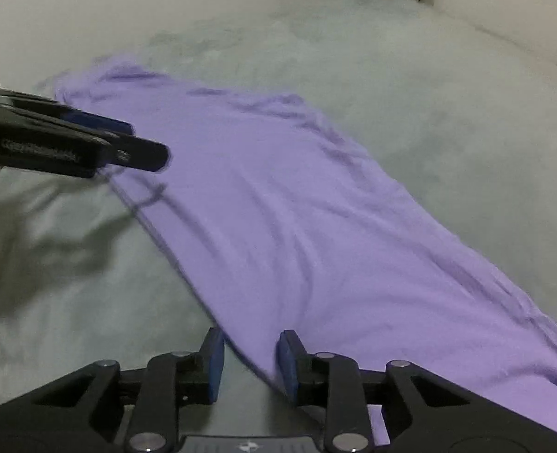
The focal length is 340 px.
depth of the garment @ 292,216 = 197 mm
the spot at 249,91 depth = 345 mm
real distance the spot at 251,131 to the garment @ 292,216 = 102 mm
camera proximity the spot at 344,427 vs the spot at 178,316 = The spot at 344,427
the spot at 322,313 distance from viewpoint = 155 mm
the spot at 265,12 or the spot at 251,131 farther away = The spot at 265,12
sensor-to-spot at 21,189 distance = 231 mm
